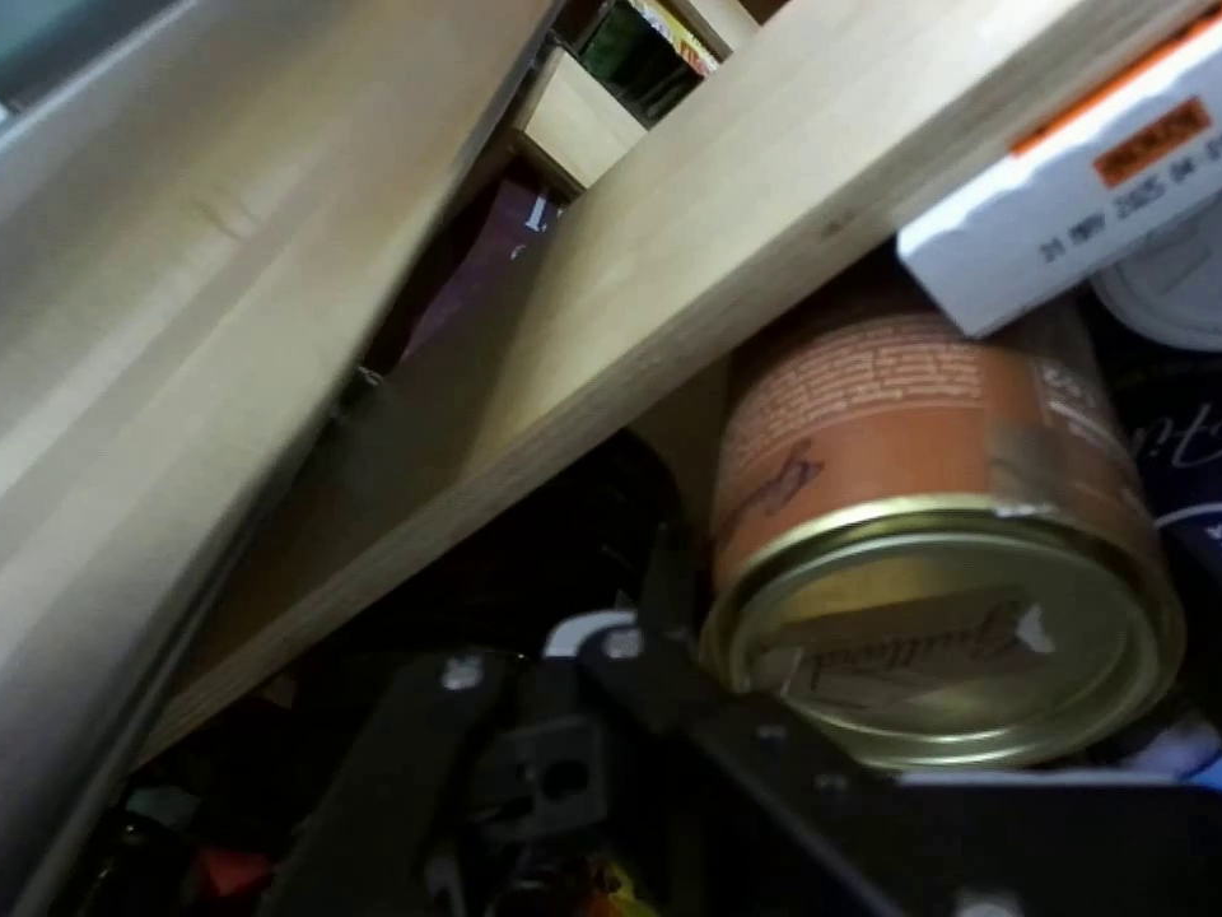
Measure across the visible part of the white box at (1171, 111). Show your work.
Physical span ≈ 2.0 cm
Edges: (1146, 67), (1218, 193)
Span in pixels = √((1218 − 1146)² + (193 − 67)²) = 145 px
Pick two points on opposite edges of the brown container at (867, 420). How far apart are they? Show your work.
Physical span ≈ 6.8 cm
Edges: (712, 503), (1156, 537)
Span in pixels = √((1156 − 712)² + (537 − 503)²) = 445 px
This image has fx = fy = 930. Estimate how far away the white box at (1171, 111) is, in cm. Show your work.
Depth = focal length × physical span ÷ span in pixels = 930 × 2.0 ÷ 145 = 12.8 cm
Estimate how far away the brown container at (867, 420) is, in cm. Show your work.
Depth = focal length × physical span ÷ span in pixels = 930 × 6.8 ÷ 445 = 14.2 cm
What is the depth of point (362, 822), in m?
0.09
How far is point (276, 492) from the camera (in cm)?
14.9
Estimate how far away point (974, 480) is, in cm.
13.1
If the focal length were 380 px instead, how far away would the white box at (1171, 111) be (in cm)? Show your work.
Depth = focal length × physical span ÷ span in pixels = 380 × 2.0 ÷ 145 = 5.2 cm
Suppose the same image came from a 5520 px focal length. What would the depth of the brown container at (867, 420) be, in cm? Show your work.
Depth = focal length × physical span ÷ span in pixels = 5520 × 6.8 ÷ 445 = 84.4 cm
